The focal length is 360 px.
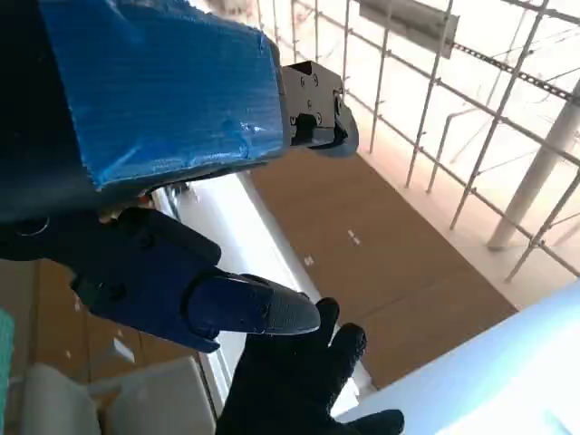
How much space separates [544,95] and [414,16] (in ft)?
3.523

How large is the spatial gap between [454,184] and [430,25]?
117.8 cm

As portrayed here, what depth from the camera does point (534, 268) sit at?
7.390 ft

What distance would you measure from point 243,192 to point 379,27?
5.946 ft

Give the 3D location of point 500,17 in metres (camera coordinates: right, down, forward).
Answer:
(1.305, -1.246, 2.168)

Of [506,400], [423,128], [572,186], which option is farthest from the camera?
[423,128]

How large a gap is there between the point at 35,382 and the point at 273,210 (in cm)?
171.0

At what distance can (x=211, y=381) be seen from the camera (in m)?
1.696

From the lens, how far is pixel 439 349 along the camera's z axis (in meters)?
1.821

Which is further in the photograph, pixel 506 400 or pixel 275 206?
pixel 275 206

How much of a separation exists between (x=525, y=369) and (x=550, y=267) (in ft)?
5.448

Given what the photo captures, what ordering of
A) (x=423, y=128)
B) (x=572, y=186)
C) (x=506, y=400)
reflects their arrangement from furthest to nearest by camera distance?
(x=423, y=128) → (x=572, y=186) → (x=506, y=400)

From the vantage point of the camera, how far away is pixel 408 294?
2034mm

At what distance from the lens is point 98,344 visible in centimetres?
171.9

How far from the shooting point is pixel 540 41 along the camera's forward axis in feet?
6.628

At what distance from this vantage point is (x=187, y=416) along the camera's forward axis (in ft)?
4.569

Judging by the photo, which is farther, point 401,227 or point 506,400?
point 401,227

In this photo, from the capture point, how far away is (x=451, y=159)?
2.784 meters

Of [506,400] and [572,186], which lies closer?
[506,400]

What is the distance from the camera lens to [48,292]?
194.0 centimetres

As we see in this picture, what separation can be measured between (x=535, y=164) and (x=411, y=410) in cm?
190.7

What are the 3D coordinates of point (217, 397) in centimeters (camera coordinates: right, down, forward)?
(-32.9, 82.2, 163.5)

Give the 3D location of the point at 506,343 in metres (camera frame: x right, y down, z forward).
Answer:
(0.614, 0.351, 0.995)
